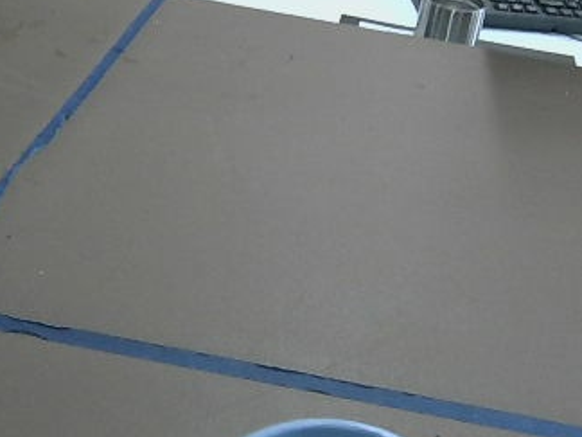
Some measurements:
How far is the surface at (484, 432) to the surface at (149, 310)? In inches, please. 6.3 inches.
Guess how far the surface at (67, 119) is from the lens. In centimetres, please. 52.1 centimetres.
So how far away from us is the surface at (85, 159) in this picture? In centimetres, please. 48.8 centimetres.
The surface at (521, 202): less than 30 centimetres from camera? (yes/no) No.
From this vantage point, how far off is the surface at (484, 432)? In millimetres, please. 358 millimetres.
